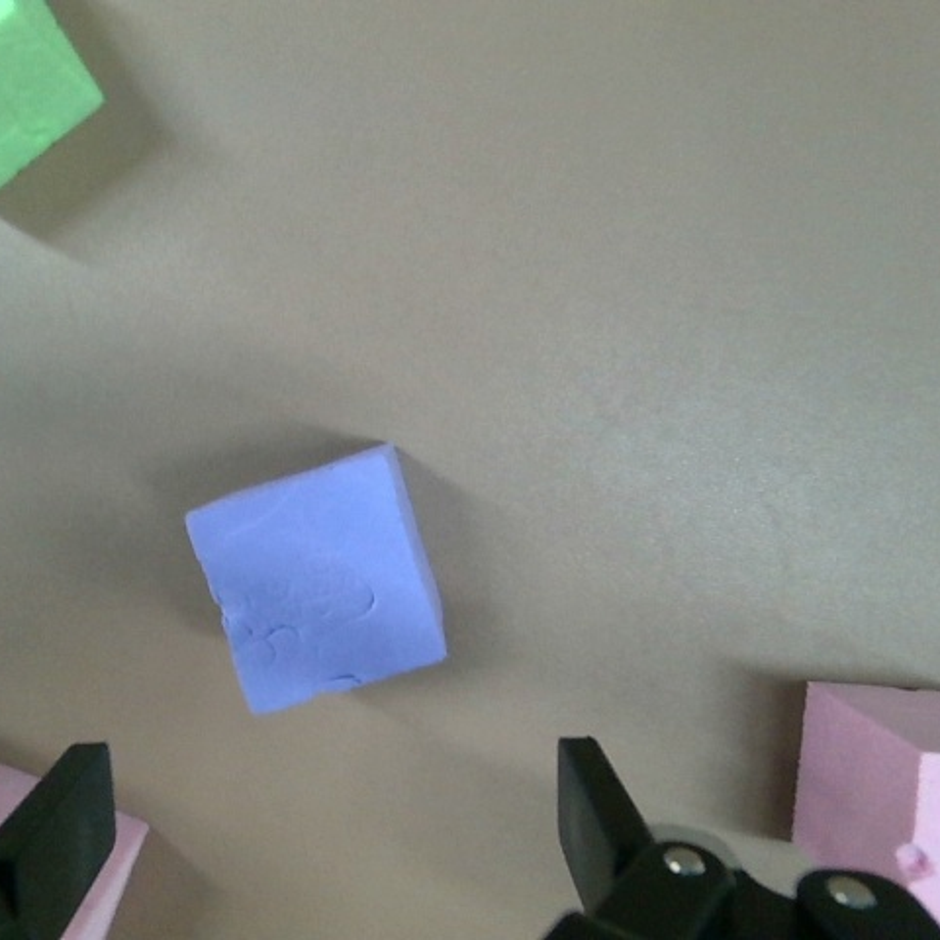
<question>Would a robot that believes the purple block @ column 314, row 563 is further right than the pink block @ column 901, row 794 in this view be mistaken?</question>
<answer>yes</answer>
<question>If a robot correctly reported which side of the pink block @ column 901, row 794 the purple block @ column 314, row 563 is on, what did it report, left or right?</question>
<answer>left</answer>
